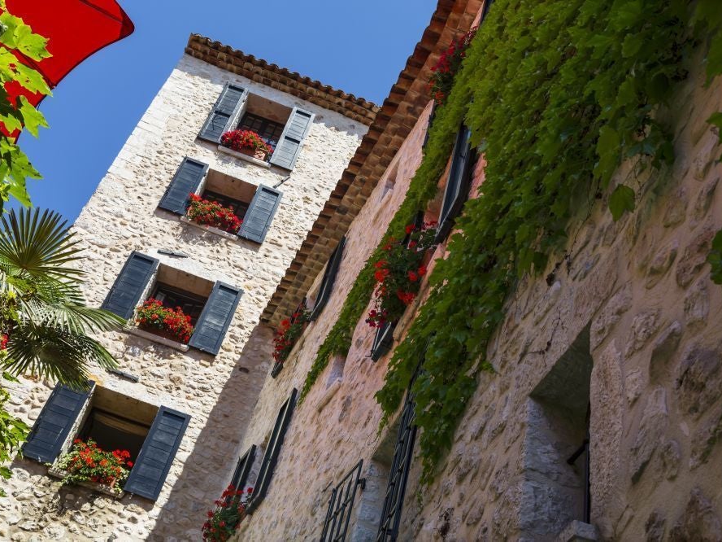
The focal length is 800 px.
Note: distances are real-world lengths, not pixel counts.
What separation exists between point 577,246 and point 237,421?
10707 mm

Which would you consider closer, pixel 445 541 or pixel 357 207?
pixel 445 541

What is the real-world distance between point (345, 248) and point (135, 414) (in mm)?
4805

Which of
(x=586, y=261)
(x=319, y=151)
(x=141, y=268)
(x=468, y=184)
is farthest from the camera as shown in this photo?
(x=319, y=151)

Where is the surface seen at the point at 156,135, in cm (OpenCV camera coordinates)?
(-419, -277, 1641)

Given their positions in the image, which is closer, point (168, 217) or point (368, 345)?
point (368, 345)

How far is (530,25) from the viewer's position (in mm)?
5295

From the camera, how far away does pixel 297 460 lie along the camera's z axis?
26.3ft

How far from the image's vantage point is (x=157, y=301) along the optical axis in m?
13.8

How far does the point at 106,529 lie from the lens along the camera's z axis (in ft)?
37.3

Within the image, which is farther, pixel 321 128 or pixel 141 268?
pixel 321 128

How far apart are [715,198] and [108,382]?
11.8 metres

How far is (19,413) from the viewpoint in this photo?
12045 mm

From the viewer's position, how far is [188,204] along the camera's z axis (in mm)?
15310

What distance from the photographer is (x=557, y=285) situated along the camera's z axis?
3.28 meters

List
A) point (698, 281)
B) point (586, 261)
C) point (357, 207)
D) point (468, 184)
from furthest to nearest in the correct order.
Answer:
point (357, 207), point (468, 184), point (586, 261), point (698, 281)

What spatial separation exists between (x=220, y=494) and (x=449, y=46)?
294 inches

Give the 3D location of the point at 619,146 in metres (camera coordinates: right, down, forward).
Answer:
(0.91, -0.44, 2.82)

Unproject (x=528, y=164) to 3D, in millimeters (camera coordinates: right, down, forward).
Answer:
(828, -523, 3934)

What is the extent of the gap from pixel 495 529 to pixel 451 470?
2.54 feet

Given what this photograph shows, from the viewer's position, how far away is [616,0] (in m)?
3.05

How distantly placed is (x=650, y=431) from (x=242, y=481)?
8.76 meters

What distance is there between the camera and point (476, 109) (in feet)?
19.2
